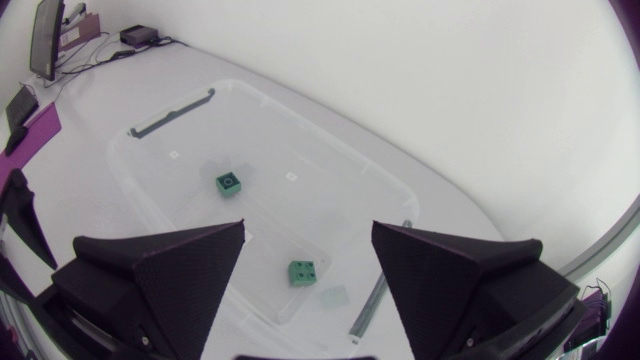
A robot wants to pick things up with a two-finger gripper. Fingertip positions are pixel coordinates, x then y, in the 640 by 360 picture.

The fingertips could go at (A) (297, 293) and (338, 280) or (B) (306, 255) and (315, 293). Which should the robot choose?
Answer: B

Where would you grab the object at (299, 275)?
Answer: [[281, 276], [318, 273]]

